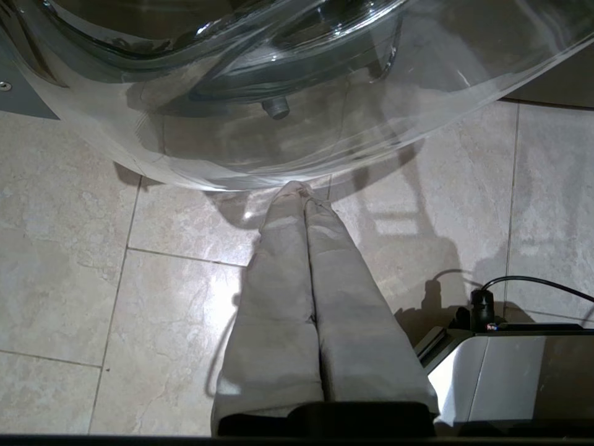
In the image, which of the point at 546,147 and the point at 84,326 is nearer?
the point at 84,326

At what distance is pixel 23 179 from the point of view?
27.21 inches

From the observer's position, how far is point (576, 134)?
80.5cm

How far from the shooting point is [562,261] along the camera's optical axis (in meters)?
0.761

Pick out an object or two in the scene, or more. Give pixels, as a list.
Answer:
- open door (271, 92)

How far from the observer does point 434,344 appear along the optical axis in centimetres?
50.3

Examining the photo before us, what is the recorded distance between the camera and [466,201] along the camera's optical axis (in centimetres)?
76.4

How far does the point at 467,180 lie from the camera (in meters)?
0.771

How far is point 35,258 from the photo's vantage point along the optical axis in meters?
0.674

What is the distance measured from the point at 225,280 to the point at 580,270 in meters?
0.644

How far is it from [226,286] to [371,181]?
0.326 metres

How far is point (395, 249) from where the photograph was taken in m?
0.737

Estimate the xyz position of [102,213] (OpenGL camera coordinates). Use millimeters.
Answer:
(-354, 17, -698)

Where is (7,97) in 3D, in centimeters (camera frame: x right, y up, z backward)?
(-19.7, 8.5, -25.6)

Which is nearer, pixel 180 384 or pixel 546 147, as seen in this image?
pixel 180 384

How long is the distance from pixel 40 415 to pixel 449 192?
821mm

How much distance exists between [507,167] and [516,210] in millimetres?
83
